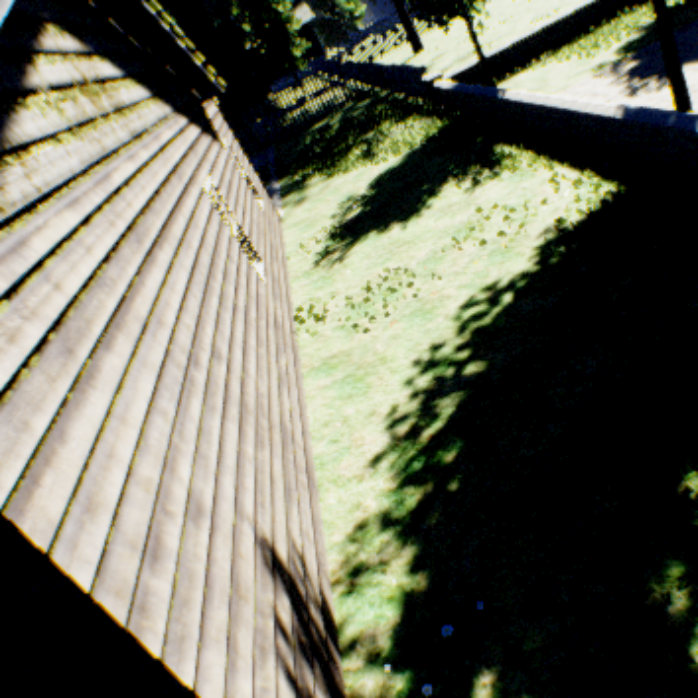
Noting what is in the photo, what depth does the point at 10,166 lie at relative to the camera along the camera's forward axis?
3759 mm

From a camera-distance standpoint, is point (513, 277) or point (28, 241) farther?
point (513, 277)

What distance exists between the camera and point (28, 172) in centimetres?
393

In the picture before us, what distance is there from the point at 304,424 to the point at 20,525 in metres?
4.97

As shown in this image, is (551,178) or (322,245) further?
(322,245)

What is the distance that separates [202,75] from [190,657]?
1111cm

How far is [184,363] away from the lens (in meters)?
4.72

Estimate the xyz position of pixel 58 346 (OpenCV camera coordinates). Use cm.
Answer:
(-139, -2, 324)

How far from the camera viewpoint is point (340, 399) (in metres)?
7.69

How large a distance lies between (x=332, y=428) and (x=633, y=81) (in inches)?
405

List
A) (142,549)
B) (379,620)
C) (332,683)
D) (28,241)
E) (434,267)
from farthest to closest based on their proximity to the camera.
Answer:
(434,267)
(379,620)
(332,683)
(28,241)
(142,549)

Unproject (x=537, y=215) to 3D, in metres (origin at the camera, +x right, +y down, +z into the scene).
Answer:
(2.88, -2.02, 9.26)

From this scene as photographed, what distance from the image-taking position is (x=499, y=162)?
12.0 metres

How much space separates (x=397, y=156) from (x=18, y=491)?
15644 millimetres

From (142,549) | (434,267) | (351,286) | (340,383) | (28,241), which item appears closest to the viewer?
(142,549)

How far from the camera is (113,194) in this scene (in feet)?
17.0

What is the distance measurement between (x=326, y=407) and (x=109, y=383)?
4.32 metres

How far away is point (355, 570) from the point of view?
5.26m

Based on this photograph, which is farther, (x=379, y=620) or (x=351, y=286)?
(x=351, y=286)

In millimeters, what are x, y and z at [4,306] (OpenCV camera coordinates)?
(-1514, -193, 2995)

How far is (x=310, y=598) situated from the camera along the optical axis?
4.67m

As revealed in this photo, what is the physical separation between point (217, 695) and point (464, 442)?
3417 mm

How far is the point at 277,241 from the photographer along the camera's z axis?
13.6 m
